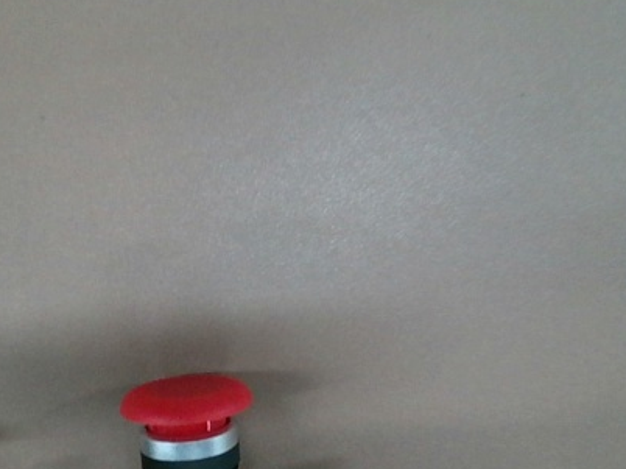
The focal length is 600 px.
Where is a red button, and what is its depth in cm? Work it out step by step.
Pixel: (187, 407)
Edges: (122, 407), (246, 407)
Apparent span = 246 − 122 = 124 px
Real span ≈ 3.7 cm
Distance from the camera = focal length × real span ÷ apparent span = 600 × 3.7 ÷ 124 = 17.9 cm
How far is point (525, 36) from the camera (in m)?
0.196
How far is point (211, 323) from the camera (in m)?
0.199
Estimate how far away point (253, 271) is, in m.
0.198
